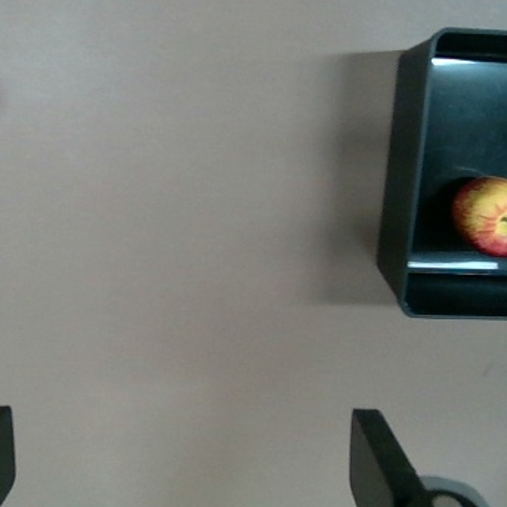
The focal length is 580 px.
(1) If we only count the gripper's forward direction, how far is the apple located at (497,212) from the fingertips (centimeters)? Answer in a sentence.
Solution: The fingertips would draw even with the apple located at (497,212) after a forward move of 35.6 cm.
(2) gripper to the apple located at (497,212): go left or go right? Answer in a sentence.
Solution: Compared with the jaws, the apple located at (497,212) is off to the right.
